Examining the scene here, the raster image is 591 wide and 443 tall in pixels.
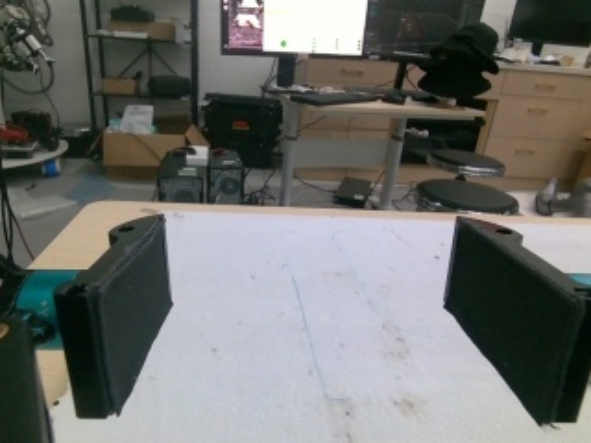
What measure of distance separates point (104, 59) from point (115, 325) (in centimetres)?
337.2

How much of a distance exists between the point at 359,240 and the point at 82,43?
3.052 m

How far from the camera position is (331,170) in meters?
2.773

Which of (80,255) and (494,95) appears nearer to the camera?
(80,255)

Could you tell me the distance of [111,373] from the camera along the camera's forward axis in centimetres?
7.2

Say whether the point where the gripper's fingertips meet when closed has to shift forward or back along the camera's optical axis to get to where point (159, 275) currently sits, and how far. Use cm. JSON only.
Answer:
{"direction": "back", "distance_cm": 1.7}

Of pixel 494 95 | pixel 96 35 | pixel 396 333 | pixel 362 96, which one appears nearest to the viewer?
pixel 396 333

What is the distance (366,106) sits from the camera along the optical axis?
1550mm

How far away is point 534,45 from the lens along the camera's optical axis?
3025 mm

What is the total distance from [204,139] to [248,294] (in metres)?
2.493

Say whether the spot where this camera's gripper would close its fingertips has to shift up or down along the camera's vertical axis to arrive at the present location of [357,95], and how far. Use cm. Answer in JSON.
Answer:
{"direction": "up", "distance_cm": 53.6}

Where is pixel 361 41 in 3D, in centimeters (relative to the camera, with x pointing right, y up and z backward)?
(27.7, 77.2, -173.6)

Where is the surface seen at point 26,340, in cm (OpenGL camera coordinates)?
(-4.1, -1.8, -5.9)

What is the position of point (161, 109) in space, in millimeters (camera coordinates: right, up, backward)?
(-979, 814, -2861)

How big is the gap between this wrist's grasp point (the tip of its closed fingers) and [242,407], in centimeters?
13.2

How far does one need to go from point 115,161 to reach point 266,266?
233.6 cm

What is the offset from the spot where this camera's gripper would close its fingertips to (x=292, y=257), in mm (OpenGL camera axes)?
(-5, -25, -249)

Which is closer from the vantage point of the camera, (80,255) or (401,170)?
(80,255)

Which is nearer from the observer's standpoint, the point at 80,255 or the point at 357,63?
the point at 80,255

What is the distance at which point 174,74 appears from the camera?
2.959m

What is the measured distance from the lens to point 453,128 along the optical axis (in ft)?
9.366

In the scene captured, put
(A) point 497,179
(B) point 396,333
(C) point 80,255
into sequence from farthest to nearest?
(A) point 497,179
(C) point 80,255
(B) point 396,333

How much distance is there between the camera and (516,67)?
2.667 m

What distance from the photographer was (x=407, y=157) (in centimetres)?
276.3

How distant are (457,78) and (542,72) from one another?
147.4 centimetres

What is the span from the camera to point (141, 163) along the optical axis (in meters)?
2.391

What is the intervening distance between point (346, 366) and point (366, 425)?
41mm
